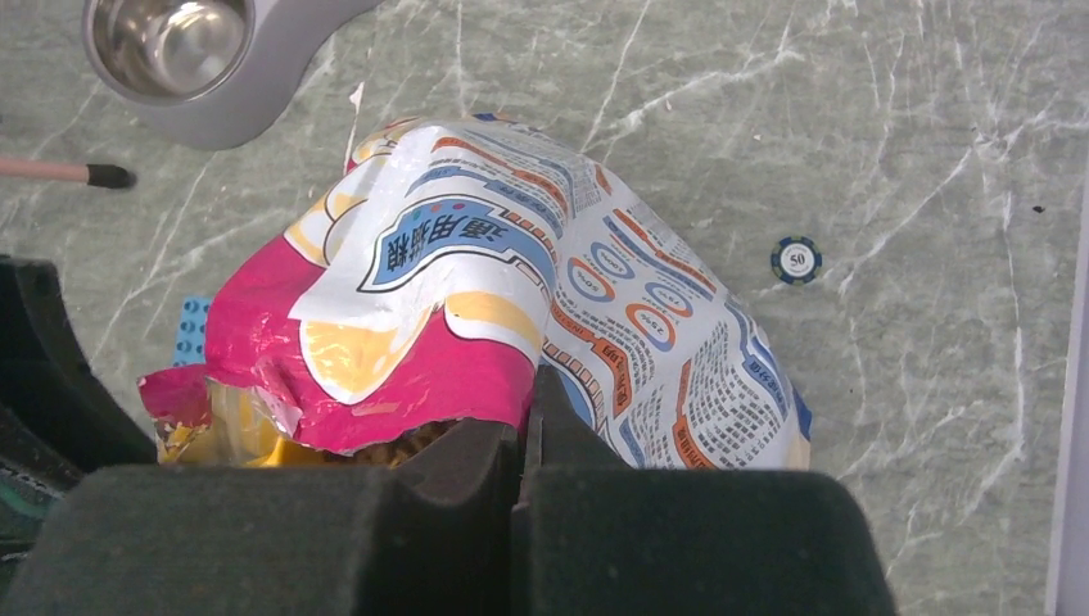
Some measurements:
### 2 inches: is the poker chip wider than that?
no

